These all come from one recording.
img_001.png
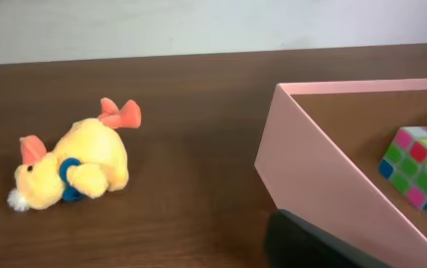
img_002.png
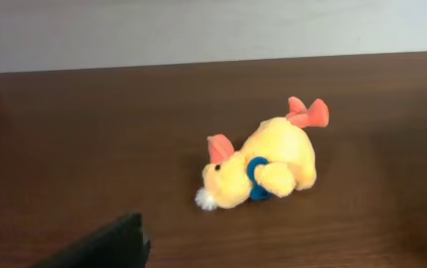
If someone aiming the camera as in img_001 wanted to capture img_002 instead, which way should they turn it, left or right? Left
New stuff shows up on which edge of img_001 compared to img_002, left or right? Right
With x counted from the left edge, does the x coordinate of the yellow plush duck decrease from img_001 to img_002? No
